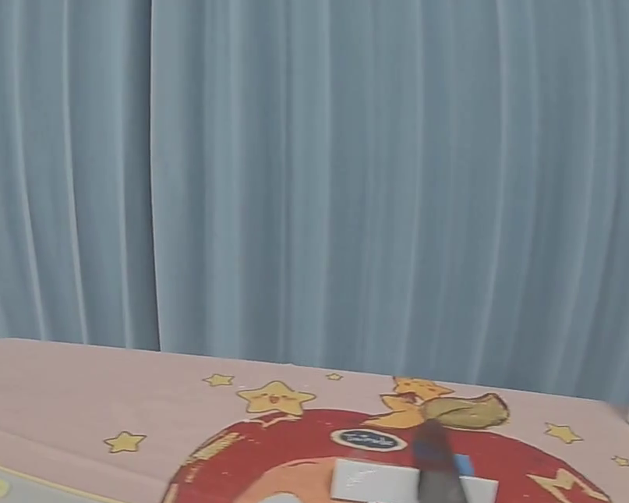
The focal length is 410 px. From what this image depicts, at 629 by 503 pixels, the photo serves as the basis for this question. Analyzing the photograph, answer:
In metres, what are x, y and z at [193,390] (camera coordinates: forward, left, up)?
(0.413, 0.132, -0.149)

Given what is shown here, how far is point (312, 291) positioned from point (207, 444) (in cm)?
69.8

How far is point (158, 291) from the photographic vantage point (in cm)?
99.8

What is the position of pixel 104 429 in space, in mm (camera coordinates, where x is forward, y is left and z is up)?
(314, 193, -157)

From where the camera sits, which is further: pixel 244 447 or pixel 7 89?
pixel 7 89

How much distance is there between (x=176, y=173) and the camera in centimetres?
99.2

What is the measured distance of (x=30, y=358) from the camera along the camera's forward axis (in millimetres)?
482

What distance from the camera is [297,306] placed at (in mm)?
1019

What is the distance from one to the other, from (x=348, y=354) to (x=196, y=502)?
79.0 centimetres

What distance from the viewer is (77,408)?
347mm

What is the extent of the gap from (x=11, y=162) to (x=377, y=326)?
1.22 metres

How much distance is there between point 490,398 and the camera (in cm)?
44.5

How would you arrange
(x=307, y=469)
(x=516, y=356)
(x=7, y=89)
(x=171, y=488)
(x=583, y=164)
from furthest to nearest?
(x=7, y=89) > (x=516, y=356) > (x=583, y=164) > (x=307, y=469) > (x=171, y=488)

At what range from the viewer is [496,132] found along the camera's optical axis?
35.66 inches

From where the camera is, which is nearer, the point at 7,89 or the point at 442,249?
the point at 442,249

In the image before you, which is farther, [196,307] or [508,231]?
[196,307]

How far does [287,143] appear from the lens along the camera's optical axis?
3.292 ft

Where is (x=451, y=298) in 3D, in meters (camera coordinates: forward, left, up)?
(0.949, -0.321, -0.097)

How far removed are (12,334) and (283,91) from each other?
1183 millimetres

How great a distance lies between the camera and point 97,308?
1.08m

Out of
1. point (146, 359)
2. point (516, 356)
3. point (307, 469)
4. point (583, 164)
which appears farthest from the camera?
point (516, 356)

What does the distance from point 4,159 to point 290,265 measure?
3.279 feet

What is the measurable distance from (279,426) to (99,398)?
0.665 ft
